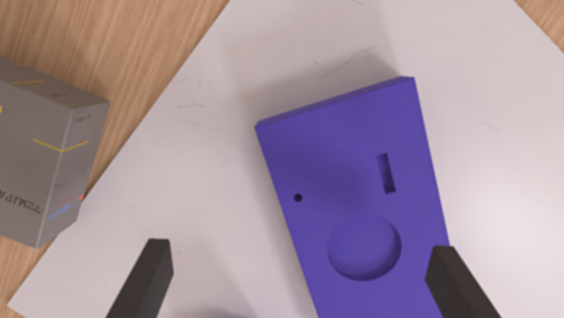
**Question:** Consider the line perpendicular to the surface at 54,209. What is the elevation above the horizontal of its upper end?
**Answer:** approximately 0 degrees

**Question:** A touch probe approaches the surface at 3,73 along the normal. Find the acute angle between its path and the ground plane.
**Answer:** approximately 0 degrees

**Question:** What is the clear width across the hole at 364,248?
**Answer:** approximately 0.04 meters

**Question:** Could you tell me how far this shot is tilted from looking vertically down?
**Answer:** approximately 14 degrees

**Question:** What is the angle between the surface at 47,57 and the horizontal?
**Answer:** approximately 0 degrees

